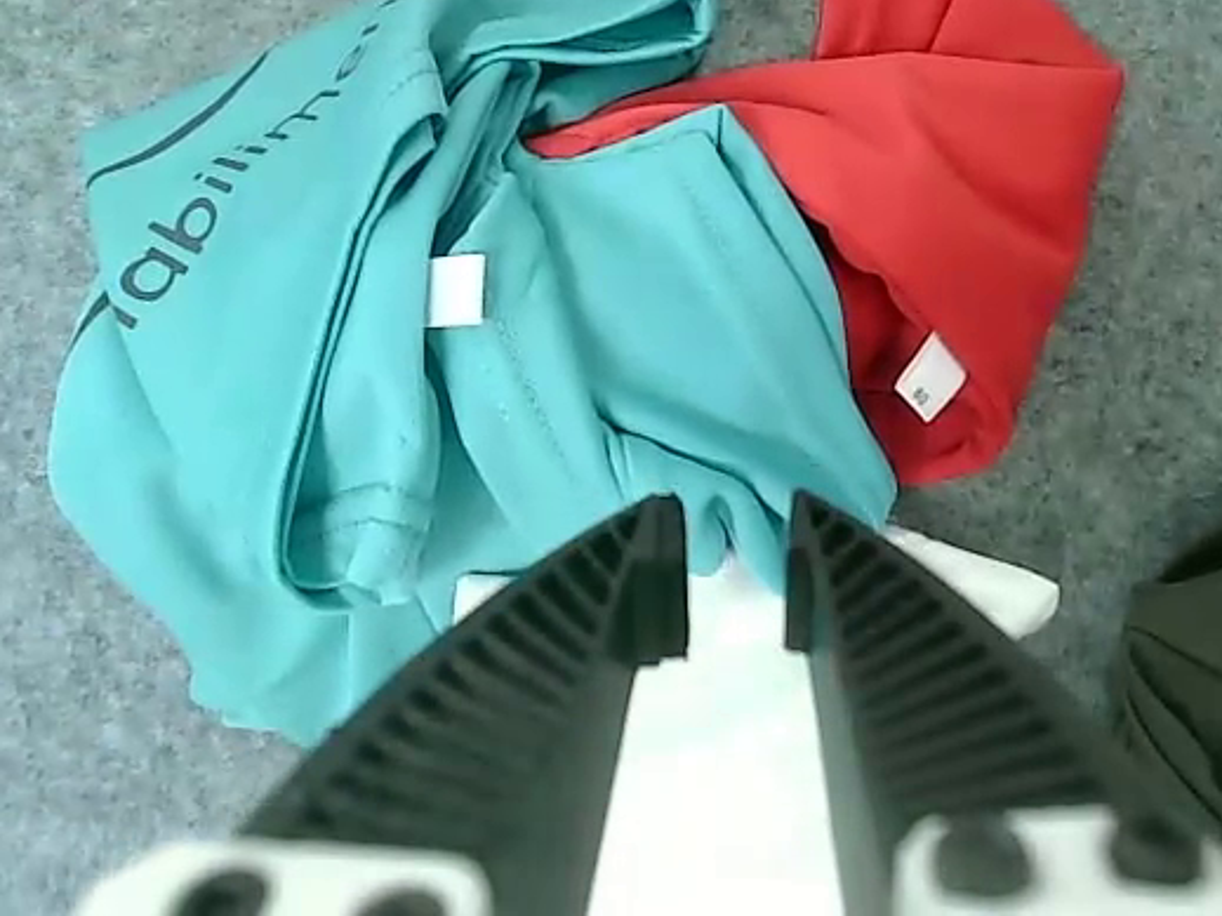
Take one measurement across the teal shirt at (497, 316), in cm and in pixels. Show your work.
True span ≈ 14.7 cm
Edges: (52, 462), (800, 218)
Span in the image = √((800 − 52)² + (462 − 218)²) = 787 px
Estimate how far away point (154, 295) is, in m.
0.20
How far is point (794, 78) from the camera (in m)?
0.20
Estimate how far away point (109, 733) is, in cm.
25.4
